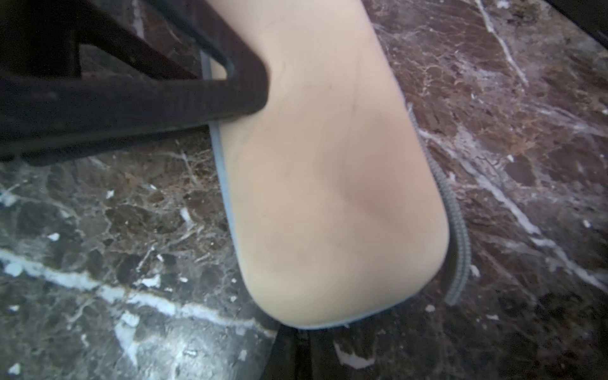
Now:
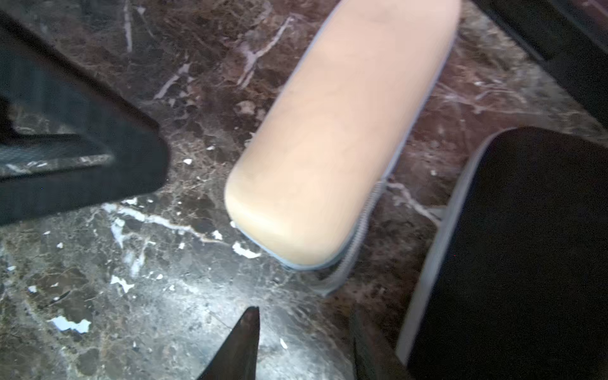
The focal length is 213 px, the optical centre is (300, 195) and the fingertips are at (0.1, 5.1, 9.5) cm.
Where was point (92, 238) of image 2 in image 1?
[79, 352]
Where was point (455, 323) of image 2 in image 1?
out of view
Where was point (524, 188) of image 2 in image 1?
out of view
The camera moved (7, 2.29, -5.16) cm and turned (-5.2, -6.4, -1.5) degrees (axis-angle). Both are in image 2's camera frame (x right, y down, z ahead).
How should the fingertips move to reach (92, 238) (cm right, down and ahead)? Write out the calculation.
In image 1: (79, 352)
Lens distortion: small
With the camera's turn undone = (79, 352) rotated by (5.2, 6.4, 1.5) degrees = (130, 306)
Parallax in y = 306 - 238 = 68 px
Pixels from centre = 306 - 195 = 111 px
Depth = (focal length * move down - pixels from centre * move ahead) / parallax = (213 * 2.29 - 111 * (-5.16)) / 68 = (487.77 - (-572.76)) / 68 = 1060.53 / 68 = 15.6 cm
Right of the camera ≈ -15.3 cm
Down from the camera ≈ 3.0 cm
From the fingertips = (right, down, depth) - fingertips = (-15.3, 3.0, 15.6) - (0.1, 5.1, 9.5) = (-15.4, -2.1, 6.1) cm
If I closed now, would that point be between the fingertips? no
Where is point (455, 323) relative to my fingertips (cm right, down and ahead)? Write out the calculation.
In image 1: out of view, so can't triangulate
Depth ≈ 9.6 cm
Right of the camera ≈ 7.0 cm
Down from the camera ≈ 5.4 cm
From the fingertips = (right, down, depth) - fingertips = (7.0, 5.4, 9.6) - (0.1, 5.1, 9.5) = (6.9, 0.3, 0.1) cm
If I closed now, would that point be between the fingertips? no
